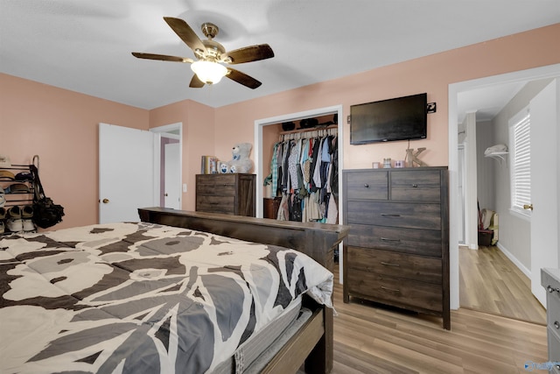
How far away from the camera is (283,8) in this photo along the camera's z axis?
172 cm

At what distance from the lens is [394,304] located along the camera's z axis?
2133 mm

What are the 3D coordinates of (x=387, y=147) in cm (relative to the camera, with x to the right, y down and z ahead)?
(111, -41, 252)

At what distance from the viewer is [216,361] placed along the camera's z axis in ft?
2.30

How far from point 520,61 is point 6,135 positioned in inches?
198

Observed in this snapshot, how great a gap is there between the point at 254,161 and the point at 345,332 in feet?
7.60

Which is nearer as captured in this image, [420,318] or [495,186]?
[420,318]

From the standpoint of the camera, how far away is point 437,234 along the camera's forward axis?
1979 mm

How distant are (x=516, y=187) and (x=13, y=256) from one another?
512cm

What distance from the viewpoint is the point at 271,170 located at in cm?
389

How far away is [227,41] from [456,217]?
8.37 feet

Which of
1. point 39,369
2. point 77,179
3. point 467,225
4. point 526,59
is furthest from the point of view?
point 467,225

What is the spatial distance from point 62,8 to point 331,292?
8.54 feet

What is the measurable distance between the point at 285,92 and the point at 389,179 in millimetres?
1785

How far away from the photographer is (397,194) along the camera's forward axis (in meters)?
2.12

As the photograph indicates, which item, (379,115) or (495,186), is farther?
(495,186)

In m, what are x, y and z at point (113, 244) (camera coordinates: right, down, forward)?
(-0.92, 0.32, 1.34)

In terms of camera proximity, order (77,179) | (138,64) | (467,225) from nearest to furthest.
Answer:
(138,64) → (77,179) → (467,225)

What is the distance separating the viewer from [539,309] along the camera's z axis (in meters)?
2.16

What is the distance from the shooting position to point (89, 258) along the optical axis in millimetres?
1119

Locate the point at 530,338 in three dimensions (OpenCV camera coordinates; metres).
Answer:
(1.85, 1.12, 1.80)

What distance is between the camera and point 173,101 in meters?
3.57

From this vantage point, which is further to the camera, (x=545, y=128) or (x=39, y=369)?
(x=545, y=128)
